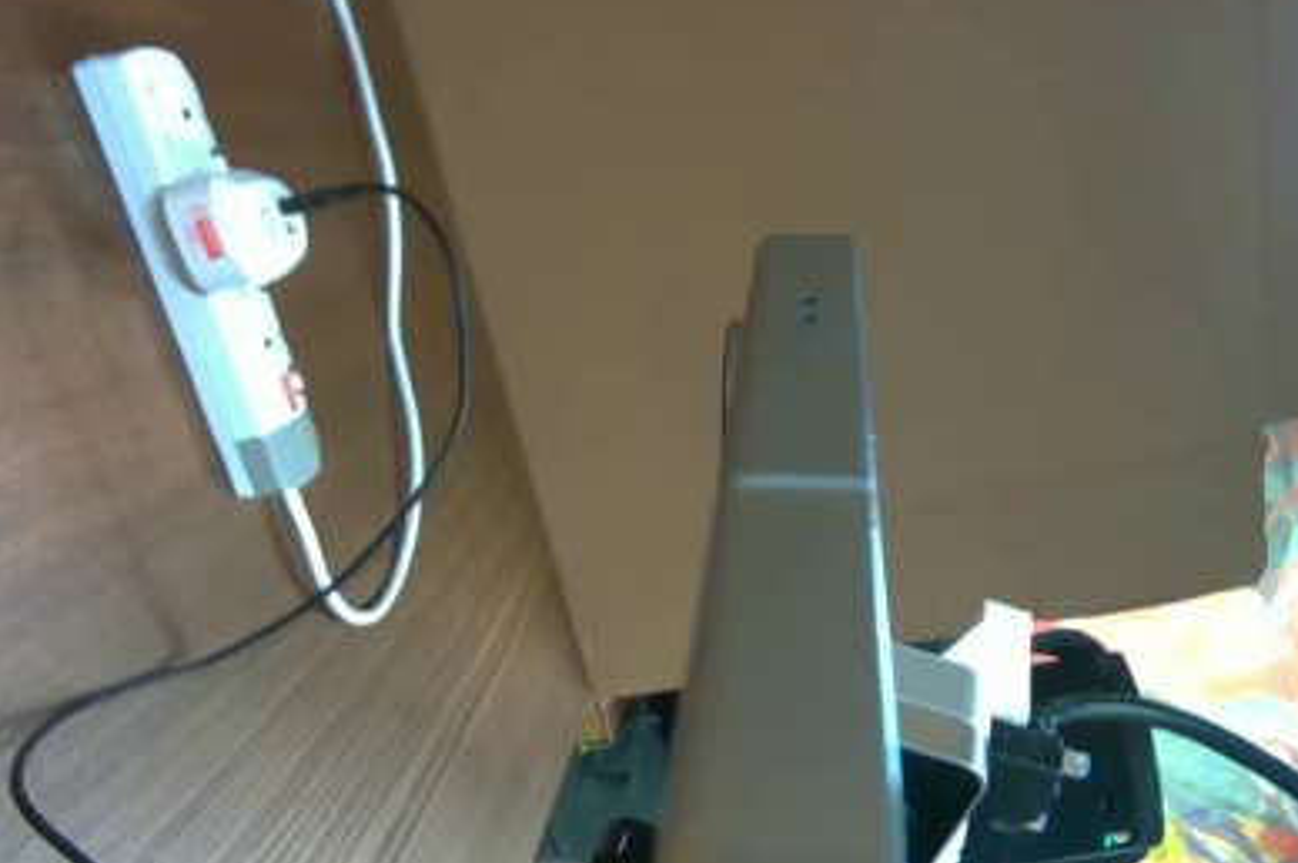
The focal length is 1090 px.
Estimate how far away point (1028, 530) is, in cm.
97.8
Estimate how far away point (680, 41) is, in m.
0.818
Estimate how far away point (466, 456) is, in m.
0.825
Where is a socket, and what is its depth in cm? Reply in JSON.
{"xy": [138, 88], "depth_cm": 45.6}
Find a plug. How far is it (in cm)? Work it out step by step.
Pixel: (235, 232)
Endpoints: (219, 173), (256, 284)
Apparent size = sqrt((256 - 219)**2 + (284 - 173)**2) = 117 px
Actual size ~ 4.8 cm
Distance = focal length * actual size / apparent size = 1090 * 4.8 / 117 = 44.7 cm
